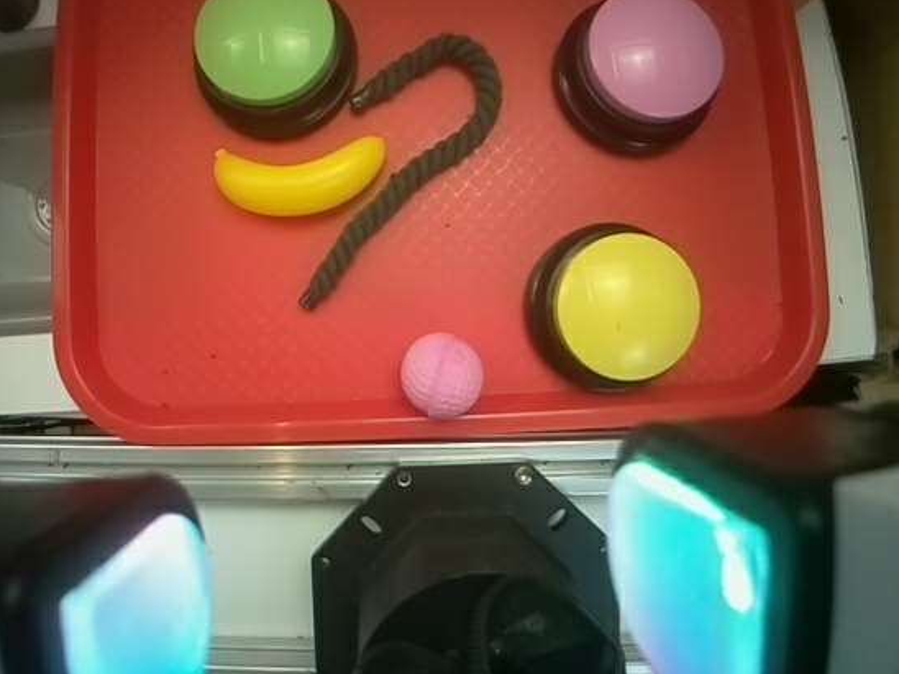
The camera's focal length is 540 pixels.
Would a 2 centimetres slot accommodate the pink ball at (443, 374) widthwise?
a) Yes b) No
b
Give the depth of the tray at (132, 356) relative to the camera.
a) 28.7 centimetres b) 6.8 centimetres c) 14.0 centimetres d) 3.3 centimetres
a
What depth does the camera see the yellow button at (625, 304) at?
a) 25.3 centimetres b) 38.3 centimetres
a
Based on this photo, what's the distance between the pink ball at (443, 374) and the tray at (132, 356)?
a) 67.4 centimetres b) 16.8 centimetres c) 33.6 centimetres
b
